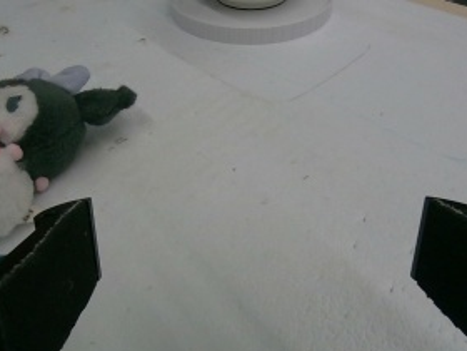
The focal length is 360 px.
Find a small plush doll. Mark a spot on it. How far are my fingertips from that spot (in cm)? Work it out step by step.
Where the fingertips would meet: pixel (245, 221), depth ≈ 11.2 cm
Small plush doll: pixel (34, 109), depth ≈ 19.7 cm
Ahead = object depth - fingertip depth = 19.7 - 11.2 = 8.5 cm
Right of the fingertips ≈ -10.8 cm
Down from the fingertips ≈ -5.6 cm
Total distance = √(ahead² + right² + down²) = √(8.5² + (-10.8)² + (-5.6)²) = 14.8 cm
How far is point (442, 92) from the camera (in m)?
0.265
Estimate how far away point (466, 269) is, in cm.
8.1
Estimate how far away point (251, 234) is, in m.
0.193
